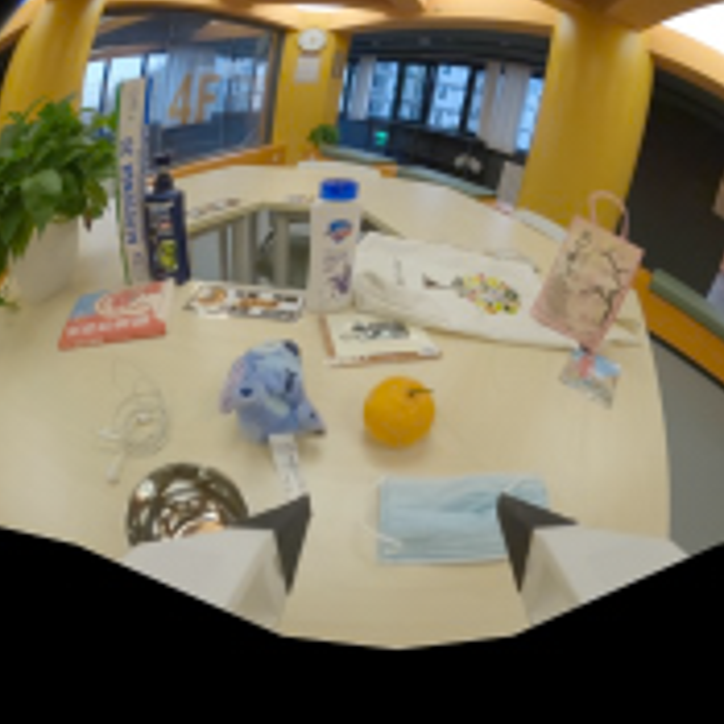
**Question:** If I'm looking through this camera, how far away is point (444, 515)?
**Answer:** The photo places point (444, 515) at a depth of 307 millimeters.

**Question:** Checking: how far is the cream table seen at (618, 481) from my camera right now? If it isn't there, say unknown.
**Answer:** The distance between the lens and the cream table seen at (618, 481) is 343 millimeters.

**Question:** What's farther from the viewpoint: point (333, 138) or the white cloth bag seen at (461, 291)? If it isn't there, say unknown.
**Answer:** Of point (333, 138) and the white cloth bag seen at (461, 291), the more remote from the camera is point (333, 138).

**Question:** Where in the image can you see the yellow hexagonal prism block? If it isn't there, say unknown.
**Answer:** unknown

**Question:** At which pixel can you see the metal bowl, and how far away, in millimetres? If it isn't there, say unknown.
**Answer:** (184, 502), 241 millimeters

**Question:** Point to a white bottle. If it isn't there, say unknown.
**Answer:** (337, 246)

